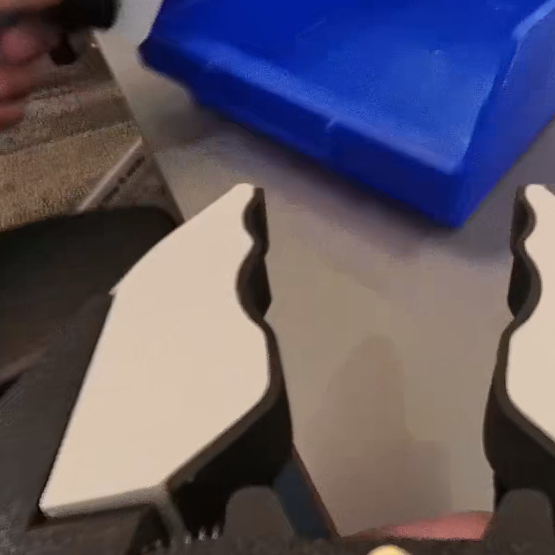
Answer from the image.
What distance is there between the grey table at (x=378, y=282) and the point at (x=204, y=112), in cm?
16.1
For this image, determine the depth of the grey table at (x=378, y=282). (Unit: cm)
21.5
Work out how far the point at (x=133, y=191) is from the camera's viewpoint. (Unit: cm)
56.7
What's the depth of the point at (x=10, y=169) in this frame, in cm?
153.0
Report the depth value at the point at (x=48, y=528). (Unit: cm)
6.8
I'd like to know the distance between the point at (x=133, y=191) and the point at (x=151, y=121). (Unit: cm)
26.5
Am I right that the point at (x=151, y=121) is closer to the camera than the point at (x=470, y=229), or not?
Nope.
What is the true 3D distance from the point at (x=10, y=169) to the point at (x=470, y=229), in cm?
153.5
